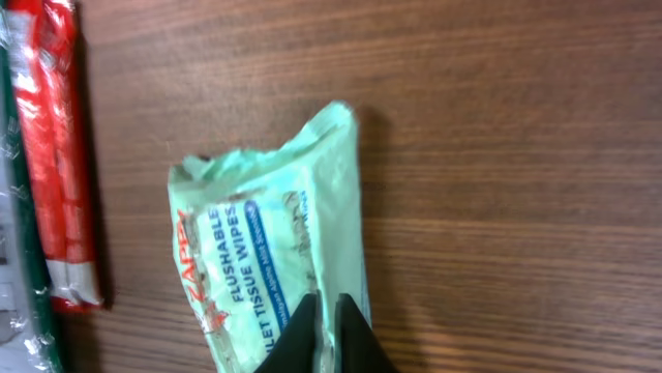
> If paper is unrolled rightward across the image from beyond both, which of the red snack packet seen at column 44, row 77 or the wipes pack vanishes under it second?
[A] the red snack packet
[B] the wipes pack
[B] the wipes pack
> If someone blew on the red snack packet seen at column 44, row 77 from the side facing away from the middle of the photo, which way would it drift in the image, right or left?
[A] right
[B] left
[A] right
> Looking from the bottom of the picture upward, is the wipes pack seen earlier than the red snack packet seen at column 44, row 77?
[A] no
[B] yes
[B] yes
